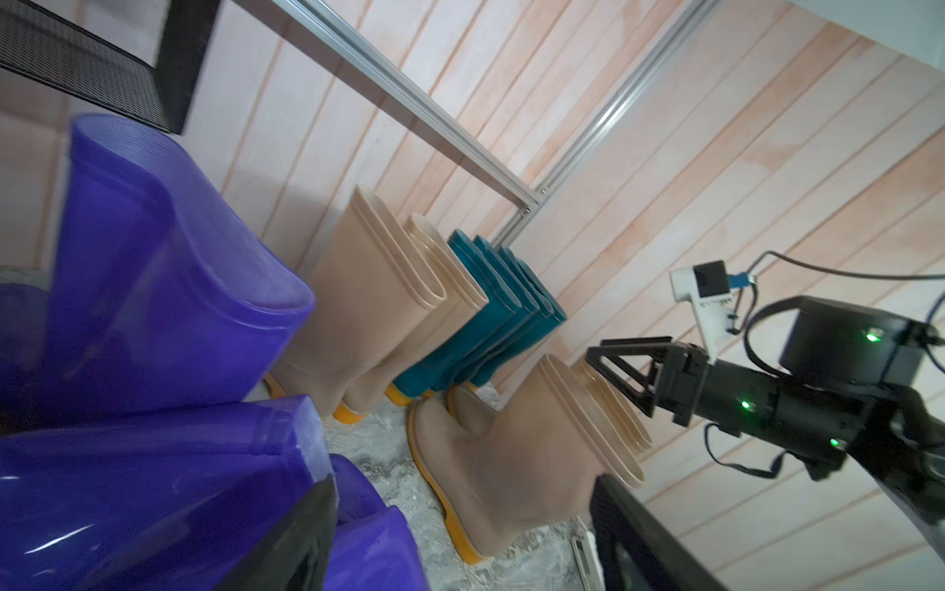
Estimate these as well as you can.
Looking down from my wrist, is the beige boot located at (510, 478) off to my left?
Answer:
No.
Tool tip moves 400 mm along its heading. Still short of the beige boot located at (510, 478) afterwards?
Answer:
No.
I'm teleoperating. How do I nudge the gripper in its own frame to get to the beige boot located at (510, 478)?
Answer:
Right 63 mm, down 318 mm and forward 239 mm.
